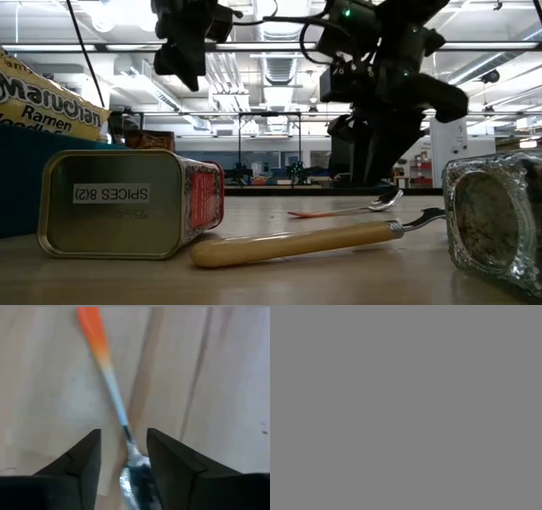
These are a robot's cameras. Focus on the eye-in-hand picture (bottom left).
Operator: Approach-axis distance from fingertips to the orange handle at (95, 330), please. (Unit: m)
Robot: 0.055
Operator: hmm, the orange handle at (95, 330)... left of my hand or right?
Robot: left
